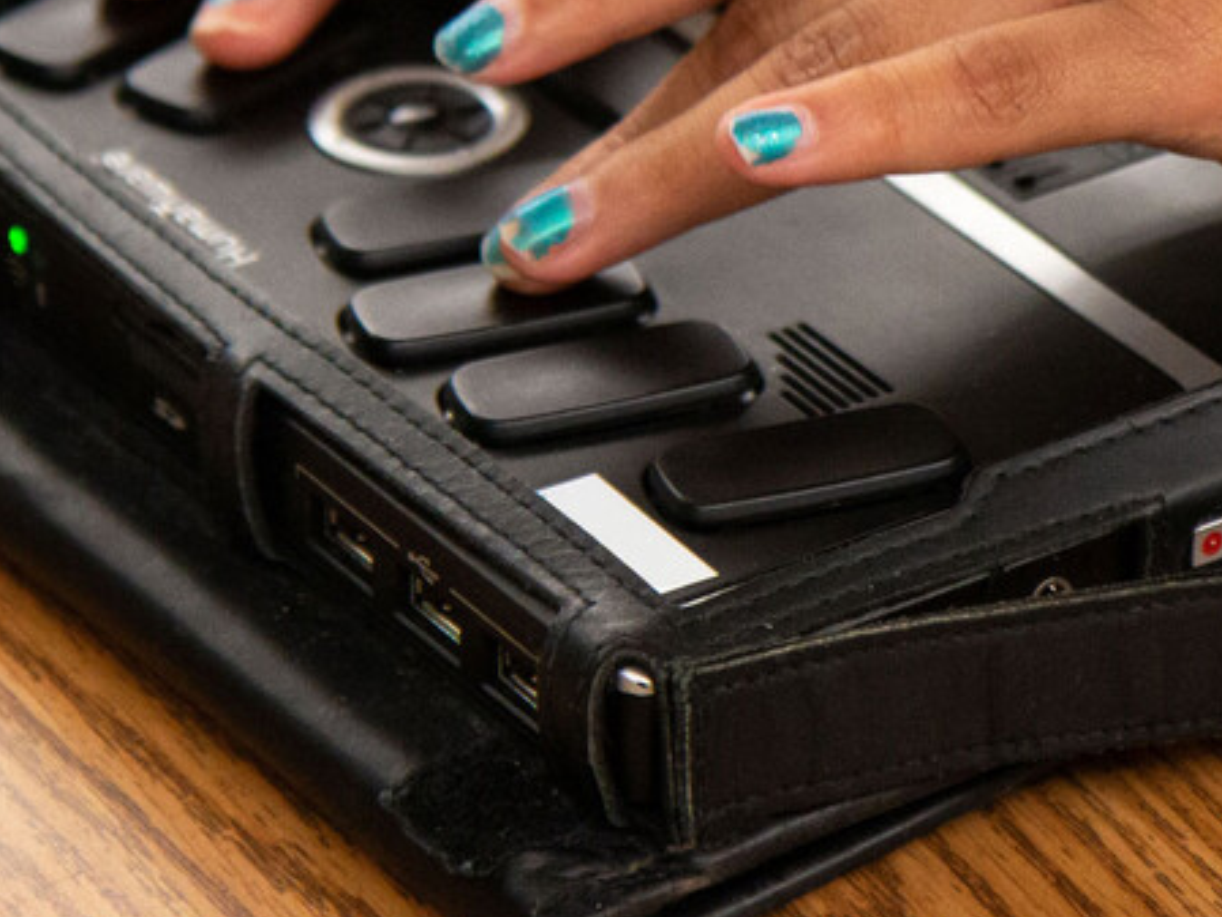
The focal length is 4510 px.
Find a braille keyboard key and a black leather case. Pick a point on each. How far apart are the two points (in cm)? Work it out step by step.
Braille keyboard key: at (804, 469), depth ≈ 52.4 cm
Black leather case: at (733, 665), depth ≈ 50.2 cm
Difference in the image plane ≈ 2.2 cm
Depth difference = 52.4 - 50.2 = 2.2 cm
Straight-line distance = √(difference in the image plane² + depth difference²) = √(2.2² + 2.2²) = 3.1 cm
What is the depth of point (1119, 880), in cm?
53.3
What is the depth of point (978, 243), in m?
0.578
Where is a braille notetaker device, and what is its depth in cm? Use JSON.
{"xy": [602, 453], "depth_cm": 53.1}
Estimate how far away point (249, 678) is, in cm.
53.7
